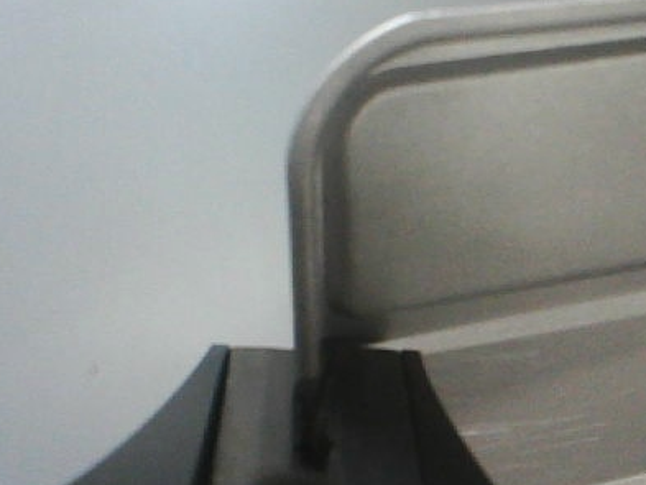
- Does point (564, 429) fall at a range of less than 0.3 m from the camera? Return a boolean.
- true
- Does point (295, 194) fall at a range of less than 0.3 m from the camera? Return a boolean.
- true
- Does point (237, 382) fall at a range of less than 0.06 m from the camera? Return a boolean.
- false
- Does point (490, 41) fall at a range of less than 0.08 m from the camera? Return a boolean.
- false
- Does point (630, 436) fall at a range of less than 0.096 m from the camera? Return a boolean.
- false
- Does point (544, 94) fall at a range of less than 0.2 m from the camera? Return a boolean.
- true
